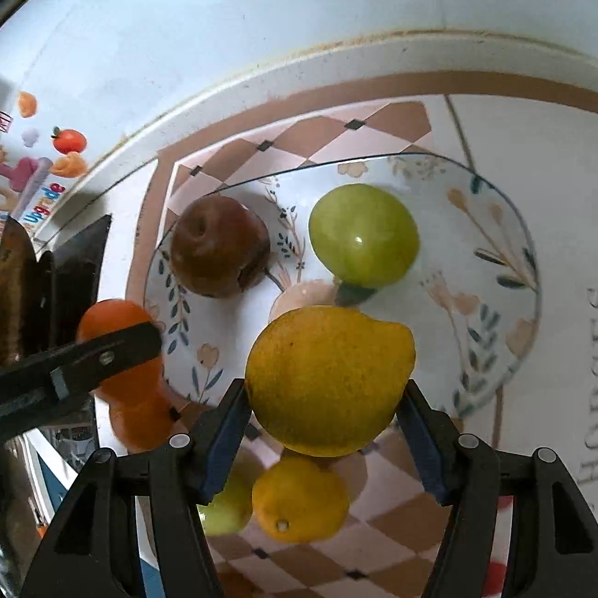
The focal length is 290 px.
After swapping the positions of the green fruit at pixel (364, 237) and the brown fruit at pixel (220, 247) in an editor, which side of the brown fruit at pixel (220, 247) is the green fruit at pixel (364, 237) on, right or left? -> Left
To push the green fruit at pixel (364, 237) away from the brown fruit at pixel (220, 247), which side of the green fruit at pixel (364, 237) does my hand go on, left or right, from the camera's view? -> Left
